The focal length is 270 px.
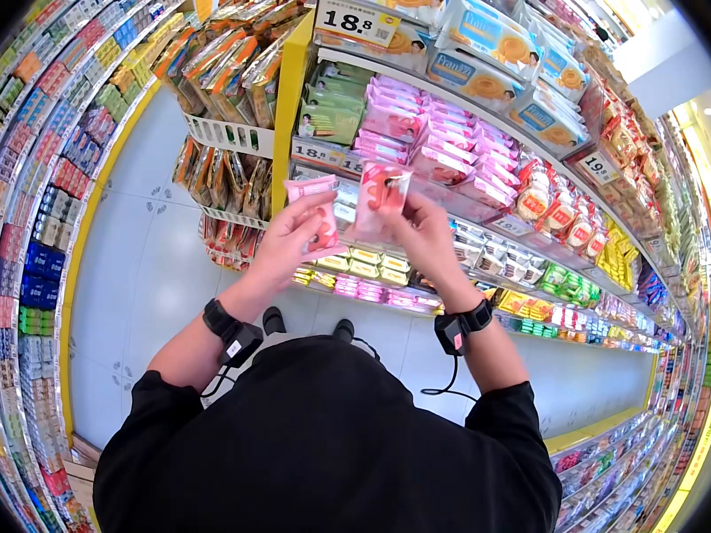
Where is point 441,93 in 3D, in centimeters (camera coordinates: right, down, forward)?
(11.7, -23.5, 30.5)

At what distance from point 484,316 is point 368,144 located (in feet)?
1.15

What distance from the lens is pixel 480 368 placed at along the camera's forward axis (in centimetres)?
38.2

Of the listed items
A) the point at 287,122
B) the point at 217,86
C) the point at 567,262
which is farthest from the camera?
the point at 567,262

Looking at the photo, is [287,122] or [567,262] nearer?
[287,122]

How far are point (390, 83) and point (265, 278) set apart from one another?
420 mm

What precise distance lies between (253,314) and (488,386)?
38.3 centimetres

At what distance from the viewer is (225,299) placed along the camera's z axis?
0.34m

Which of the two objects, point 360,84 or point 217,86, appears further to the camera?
point 360,84

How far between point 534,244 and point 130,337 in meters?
2.29

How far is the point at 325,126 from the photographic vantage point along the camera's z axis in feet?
1.34

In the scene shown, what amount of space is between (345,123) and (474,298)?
340mm

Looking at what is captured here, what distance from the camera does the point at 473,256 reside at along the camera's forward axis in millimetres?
719

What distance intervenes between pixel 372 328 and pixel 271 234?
1.40 metres

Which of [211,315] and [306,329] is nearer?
[211,315]

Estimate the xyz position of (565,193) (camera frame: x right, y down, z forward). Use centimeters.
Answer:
(50.7, -17.9, 49.8)

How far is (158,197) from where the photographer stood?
144.9cm

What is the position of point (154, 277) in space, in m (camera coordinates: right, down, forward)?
(-1.595, 0.075, 1.746)

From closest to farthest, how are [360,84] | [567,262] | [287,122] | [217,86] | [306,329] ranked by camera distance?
[217,86] → [287,122] → [360,84] → [567,262] → [306,329]

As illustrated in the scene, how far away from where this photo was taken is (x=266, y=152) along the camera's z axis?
0.47m

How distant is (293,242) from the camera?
1.158 ft

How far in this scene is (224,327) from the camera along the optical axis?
335 millimetres

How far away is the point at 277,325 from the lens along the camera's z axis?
59.29 inches
